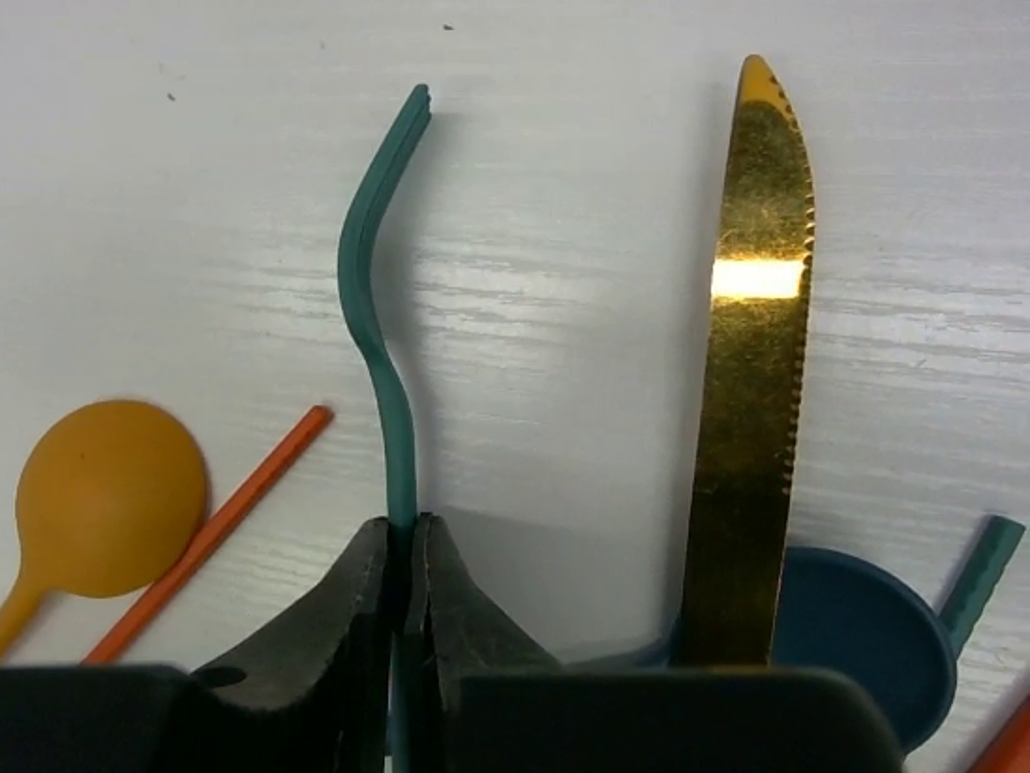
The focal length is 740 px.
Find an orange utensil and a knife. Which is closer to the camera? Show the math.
Orange utensil: at (314, 421), depth ≈ 15.3 cm
Knife: at (764, 229), depth ≈ 11.7 cm
Depths: 11.7 < 15.3
Closer to the camera: knife
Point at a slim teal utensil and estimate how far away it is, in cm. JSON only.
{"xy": [357, 246], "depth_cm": 13.9}
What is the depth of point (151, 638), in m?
0.17
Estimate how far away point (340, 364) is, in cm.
15.3
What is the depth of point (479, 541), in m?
0.15
